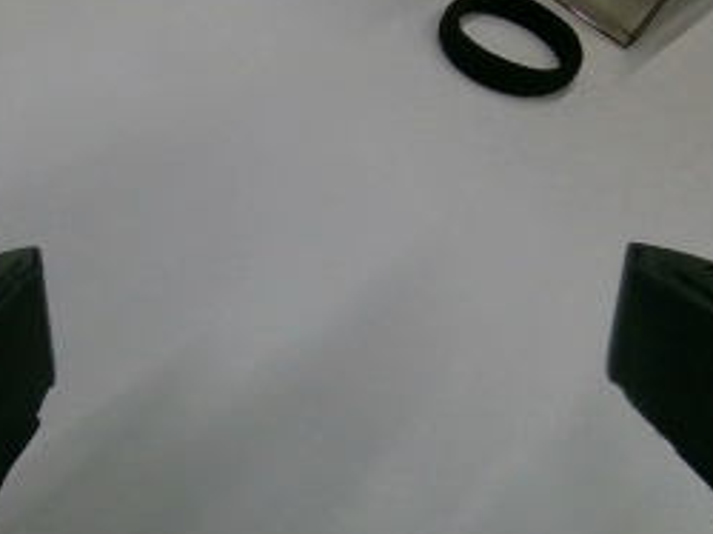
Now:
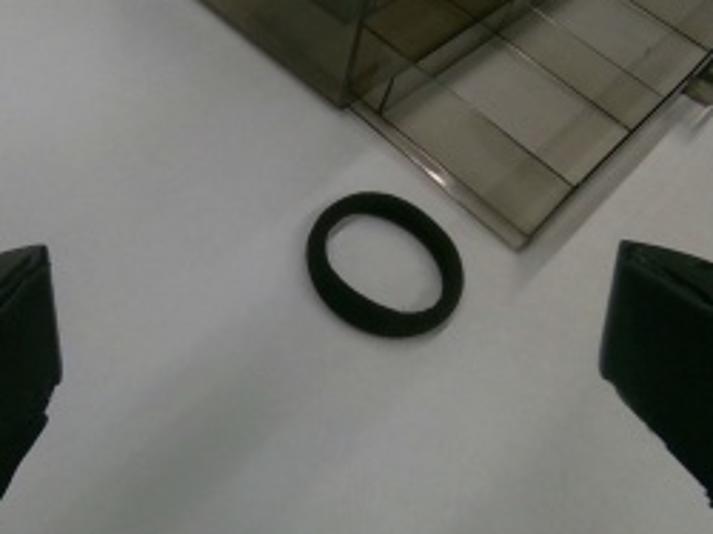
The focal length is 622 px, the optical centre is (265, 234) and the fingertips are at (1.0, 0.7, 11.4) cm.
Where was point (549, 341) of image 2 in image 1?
[659, 109]
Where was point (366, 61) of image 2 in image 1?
out of view
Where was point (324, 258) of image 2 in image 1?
[458, 28]
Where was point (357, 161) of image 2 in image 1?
out of view
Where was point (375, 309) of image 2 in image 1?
[506, 67]
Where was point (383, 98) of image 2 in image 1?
out of view
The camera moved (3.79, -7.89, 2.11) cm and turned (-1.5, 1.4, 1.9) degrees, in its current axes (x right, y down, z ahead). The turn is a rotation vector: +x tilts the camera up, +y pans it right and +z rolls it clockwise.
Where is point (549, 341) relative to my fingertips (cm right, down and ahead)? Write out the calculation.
Match in image 1: (659, 109)
Lens distortion: small
Corrected for the turn = (659, 109) rotated by (1.5, -1.4, -1.9) degrees = (636, 81)
Shift in y = 81 − 341 = -260 px
Pixels from centre = 81 − 234 = -153 px
Depth = (focal length × move down − pixels from centre × move ahead) / shift = (622 × (-7.89) − (-153) × 2.11) / (-260) = (-4907.58 − (-322.83)) / (-260) = -4584.75 / (-260) = 17.6 cm
Right of the camera = (x − centre x) × depth / focal length = (549 − 265) × 17.6 / 622 = 8.0 cm
Down from the camera = (y − centre y) × depth / focal length = (341 − 234) × 17.6 / 622 = 3.0 cm
From the fingertips = (right, down, depth) − fingertips = (8.0, 3.0, 17.6) − (1.0, 0.7, 11.4) = (7.0, 2.3, 6.2) cm
Between the fingers? no
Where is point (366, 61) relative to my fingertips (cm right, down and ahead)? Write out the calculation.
Match in image 1: out of view, so can't triangulate
Depth by eye ≈ 19.9 cm
Right of the camera = (x − centre x) × depth / focal length = (366 − 265) × 19.9 / 622 = 3.2 cm
Down from the camera = (y − centre y) × depth / focal length = (61 − 234) × 19.9 / 622 = -5.5 cm
From the fingertips = (right, down, depth) − fingertips = (3.2, -5.5, 19.9) − (1.0, 0.7, 11.4) = (2.2, -6.2, 8.5) cm
Between the fingers? no
